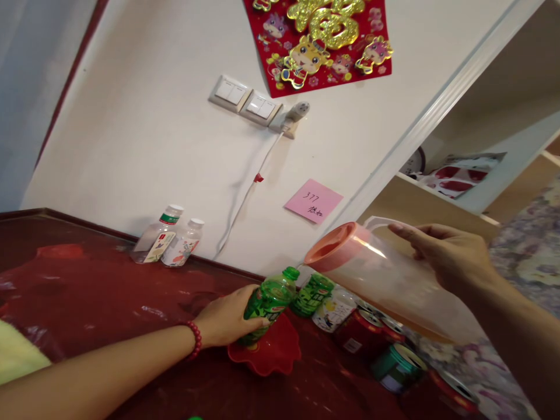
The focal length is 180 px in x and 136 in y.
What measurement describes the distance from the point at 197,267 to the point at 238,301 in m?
0.26

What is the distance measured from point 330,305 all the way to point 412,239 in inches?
13.81

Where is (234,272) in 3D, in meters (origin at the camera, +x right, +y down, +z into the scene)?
(-0.144, 0.261, 0.562)

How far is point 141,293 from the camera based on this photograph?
1.076ft

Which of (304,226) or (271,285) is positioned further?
(304,226)

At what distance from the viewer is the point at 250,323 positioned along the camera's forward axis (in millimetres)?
294

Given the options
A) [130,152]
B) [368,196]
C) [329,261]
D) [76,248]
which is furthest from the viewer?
[368,196]

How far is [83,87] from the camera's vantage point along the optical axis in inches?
14.24

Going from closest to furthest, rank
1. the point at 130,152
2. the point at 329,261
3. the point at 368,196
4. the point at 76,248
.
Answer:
the point at 329,261
the point at 76,248
the point at 130,152
the point at 368,196

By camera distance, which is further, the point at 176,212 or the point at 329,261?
the point at 176,212

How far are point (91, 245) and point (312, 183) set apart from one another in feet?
2.11

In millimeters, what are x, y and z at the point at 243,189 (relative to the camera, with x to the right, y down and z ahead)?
(-108, -81, 527)

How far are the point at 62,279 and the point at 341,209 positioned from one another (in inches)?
27.70

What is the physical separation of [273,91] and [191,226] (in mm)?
506

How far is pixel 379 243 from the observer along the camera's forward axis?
0.29m

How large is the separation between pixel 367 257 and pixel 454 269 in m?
0.08

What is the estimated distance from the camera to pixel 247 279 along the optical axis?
558mm

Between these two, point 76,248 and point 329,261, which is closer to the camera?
point 329,261

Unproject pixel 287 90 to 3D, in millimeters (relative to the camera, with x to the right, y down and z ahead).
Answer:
(17, -407, 484)

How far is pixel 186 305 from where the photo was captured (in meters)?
0.36

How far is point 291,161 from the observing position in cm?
54.4

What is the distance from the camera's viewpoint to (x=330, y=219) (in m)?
0.63

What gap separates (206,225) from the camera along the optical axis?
539mm
